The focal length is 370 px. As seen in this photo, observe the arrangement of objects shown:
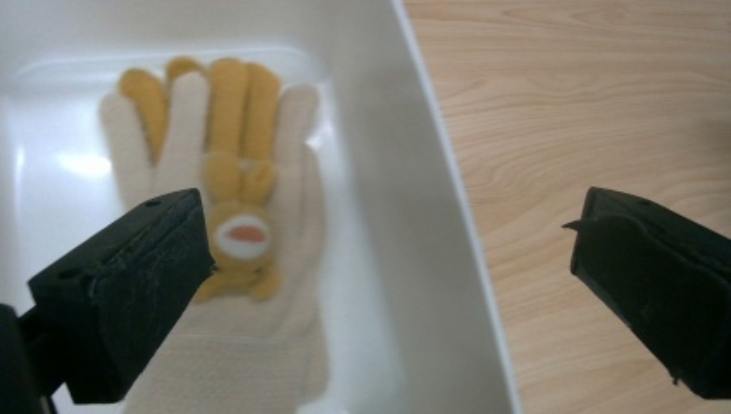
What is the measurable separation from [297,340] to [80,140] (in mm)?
160

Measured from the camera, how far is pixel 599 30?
359 mm

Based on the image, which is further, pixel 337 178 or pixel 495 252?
pixel 495 252

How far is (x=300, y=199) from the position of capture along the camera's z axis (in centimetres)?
22.4

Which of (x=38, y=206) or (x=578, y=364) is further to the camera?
(x=578, y=364)

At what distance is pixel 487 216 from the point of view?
0.872 feet

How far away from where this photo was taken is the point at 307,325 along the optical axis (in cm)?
20.7

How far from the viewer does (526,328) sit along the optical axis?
0.253 meters

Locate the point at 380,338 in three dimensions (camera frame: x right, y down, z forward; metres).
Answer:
(0.010, 0.077, 0.217)

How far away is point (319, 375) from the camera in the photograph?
7.98 inches

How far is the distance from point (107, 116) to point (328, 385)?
19.0 centimetres

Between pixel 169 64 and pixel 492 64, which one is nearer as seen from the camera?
pixel 169 64

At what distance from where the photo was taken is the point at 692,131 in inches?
14.23

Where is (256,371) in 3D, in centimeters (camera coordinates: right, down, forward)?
(-5.5, 8.5, 19.0)

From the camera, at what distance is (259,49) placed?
0.801ft

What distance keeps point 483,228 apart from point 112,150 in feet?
0.762

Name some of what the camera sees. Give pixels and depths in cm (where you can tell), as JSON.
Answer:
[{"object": "white tub", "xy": [406, 214]}, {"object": "glove", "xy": [231, 259], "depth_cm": 19.6}]

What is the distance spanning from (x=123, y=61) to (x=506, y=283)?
278 millimetres
